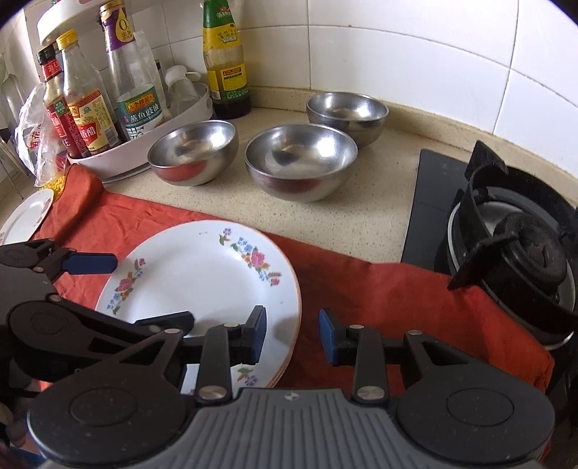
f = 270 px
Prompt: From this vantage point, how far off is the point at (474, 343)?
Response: Looks like 16.0 cm.

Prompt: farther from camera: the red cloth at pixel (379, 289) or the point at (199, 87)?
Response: The point at (199, 87) is more distant.

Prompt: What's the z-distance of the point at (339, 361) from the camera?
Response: I'd say 9.6 cm.

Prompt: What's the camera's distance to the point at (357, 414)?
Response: Its depth is about 4.9 cm.

